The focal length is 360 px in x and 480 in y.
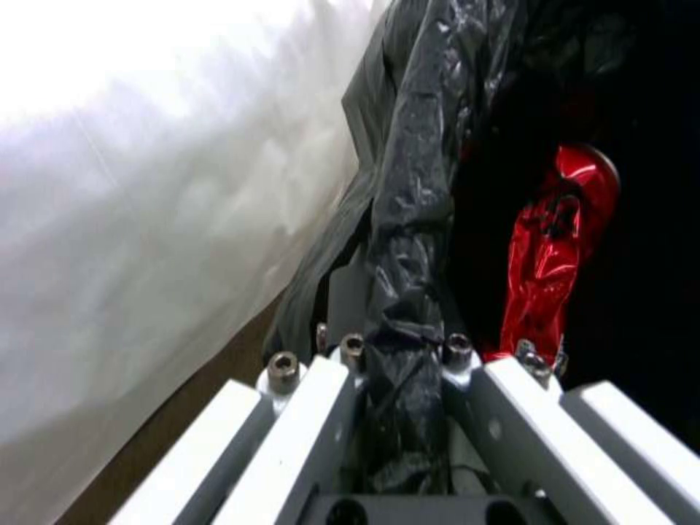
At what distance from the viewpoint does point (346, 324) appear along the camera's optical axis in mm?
107

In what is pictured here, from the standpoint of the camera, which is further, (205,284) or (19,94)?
(205,284)

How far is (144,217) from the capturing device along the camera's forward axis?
189mm

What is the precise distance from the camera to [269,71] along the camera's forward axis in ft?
0.731

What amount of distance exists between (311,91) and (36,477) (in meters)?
0.252

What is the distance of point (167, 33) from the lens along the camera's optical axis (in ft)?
0.558

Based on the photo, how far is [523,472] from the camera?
0.231 ft

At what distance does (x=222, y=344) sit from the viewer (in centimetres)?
30.8

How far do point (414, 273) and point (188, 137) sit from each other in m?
0.151

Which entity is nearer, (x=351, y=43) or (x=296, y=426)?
(x=296, y=426)

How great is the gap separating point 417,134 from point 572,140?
0.517 feet

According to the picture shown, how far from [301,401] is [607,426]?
0.060 m

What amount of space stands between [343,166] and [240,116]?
0.149 meters

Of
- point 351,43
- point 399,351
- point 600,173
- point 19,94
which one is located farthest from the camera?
point 351,43

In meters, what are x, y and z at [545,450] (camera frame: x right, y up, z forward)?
(0.036, -0.026, 0.064)

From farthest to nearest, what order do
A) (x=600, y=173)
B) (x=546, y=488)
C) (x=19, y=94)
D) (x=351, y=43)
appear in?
1. (x=351, y=43)
2. (x=600, y=173)
3. (x=19, y=94)
4. (x=546, y=488)

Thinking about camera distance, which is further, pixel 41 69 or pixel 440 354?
pixel 41 69

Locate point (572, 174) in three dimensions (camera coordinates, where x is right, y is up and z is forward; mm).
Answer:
(133, 38, 209)

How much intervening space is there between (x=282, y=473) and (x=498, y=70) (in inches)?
4.58

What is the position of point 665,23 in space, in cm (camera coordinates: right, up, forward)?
(14.8, 8.3, 16.5)

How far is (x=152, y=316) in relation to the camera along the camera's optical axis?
8.58 inches

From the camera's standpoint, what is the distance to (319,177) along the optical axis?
12.52 inches

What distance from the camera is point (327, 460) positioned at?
75 mm
